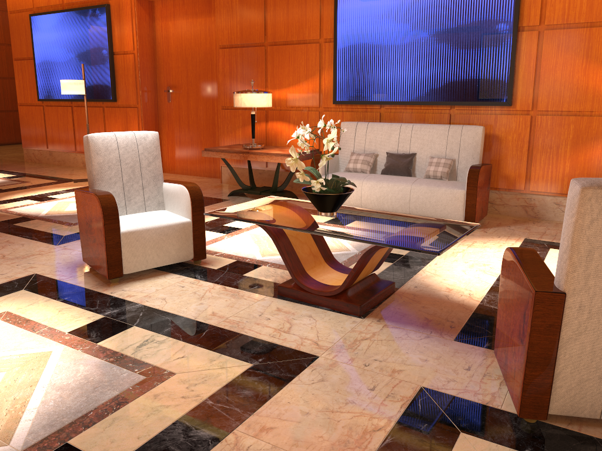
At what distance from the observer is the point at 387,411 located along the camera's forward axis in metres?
2.07

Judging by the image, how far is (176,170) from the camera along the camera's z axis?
830 cm

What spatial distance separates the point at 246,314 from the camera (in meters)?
2.98

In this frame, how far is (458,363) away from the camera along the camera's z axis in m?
2.44

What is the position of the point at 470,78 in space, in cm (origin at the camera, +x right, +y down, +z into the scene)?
(173, -129, 533)

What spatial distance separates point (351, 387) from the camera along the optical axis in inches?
88.1

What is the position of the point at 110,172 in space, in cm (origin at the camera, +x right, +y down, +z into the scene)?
(-137, -23, 374)

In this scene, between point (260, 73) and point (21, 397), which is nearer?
point (21, 397)

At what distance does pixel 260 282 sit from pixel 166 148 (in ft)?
17.7

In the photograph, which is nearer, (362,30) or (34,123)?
(362,30)

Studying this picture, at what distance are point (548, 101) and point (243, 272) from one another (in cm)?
344

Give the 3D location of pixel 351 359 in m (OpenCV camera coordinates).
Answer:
(0.24, 0.74, 2.48)

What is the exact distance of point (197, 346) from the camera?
2610 mm

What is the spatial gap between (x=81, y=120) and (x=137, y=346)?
23.2 feet

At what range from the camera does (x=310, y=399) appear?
215 cm

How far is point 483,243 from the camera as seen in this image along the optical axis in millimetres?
4427

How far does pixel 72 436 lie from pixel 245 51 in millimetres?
5626

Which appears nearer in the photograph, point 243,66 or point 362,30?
point 362,30

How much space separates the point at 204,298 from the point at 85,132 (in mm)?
6517

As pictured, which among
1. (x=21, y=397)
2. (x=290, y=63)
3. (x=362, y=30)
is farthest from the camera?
(x=290, y=63)

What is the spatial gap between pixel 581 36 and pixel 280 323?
13.1 ft

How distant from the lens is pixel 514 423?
78.6 inches

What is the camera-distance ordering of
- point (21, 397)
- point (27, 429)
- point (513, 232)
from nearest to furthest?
point (27, 429), point (21, 397), point (513, 232)
